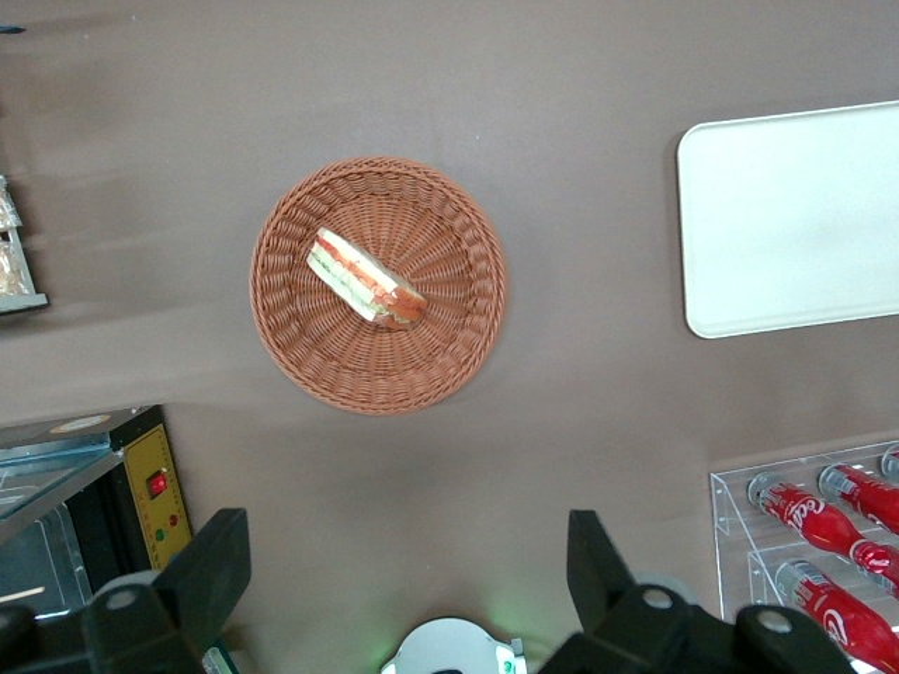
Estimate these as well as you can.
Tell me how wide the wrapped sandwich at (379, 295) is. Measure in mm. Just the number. 54
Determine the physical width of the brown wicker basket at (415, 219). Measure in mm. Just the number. 290
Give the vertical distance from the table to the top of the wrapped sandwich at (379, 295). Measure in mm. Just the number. 132
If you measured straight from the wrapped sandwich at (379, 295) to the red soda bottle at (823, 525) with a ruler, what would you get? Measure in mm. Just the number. 558
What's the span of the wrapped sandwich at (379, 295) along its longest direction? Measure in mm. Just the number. 145
